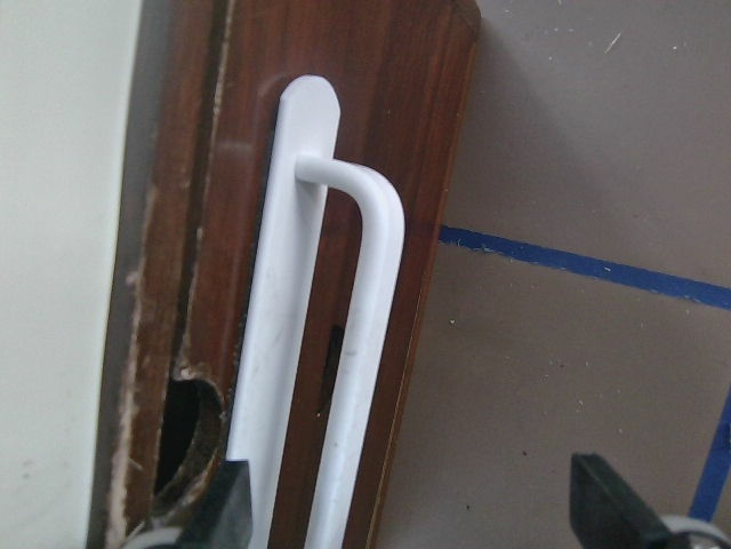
In the tool frame, the up-or-down offset from the tool line to the handle at (303, 170) is 8.8 cm up.
Measured left/right from the fingertips, the handle at (303, 170) sits 3.0 cm left.
